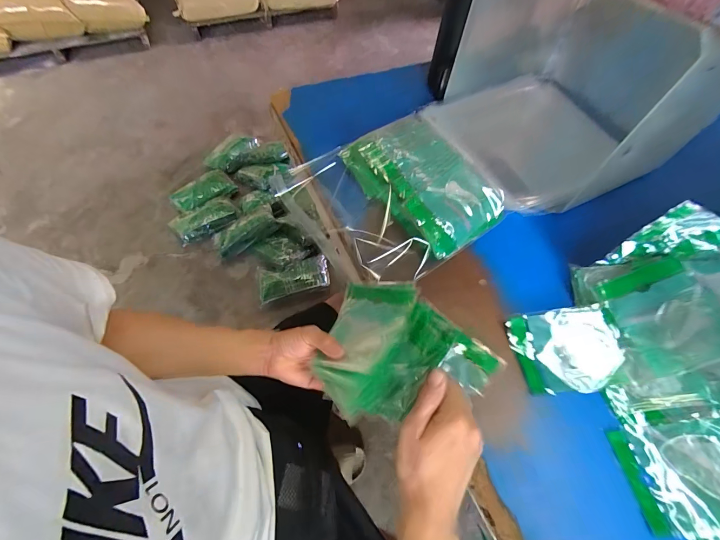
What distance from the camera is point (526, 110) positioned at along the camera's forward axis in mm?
728

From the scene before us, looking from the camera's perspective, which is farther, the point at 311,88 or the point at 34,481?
the point at 311,88

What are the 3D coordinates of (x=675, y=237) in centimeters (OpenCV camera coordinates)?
(41.6, -4.2, 42.5)

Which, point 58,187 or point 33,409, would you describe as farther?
point 58,187

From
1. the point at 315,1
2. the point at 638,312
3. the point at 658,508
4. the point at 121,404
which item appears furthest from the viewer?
the point at 315,1

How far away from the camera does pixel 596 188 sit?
1.764 ft

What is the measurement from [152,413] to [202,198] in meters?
1.392

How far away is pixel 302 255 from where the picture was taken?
4.333 ft

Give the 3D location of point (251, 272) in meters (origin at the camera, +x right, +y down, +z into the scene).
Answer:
(-0.441, 0.012, 1.304)

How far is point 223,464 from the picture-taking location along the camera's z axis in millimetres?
356

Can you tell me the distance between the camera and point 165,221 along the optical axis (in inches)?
56.66

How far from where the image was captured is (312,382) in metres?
0.421

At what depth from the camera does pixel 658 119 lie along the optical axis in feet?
1.354

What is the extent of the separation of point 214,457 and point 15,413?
7.93 inches

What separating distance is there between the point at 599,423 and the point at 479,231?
0.292 m

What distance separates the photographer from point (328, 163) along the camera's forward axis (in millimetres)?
598

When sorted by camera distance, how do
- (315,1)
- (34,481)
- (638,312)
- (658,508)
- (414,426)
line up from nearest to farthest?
(34,481)
(414,426)
(658,508)
(638,312)
(315,1)

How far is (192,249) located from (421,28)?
2027mm

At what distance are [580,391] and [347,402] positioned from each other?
0.982ft

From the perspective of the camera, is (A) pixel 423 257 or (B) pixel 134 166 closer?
(A) pixel 423 257

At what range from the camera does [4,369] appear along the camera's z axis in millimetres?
202

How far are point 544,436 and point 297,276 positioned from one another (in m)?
0.999

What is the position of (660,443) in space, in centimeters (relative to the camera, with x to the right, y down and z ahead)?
(35.5, 20.5, 38.0)
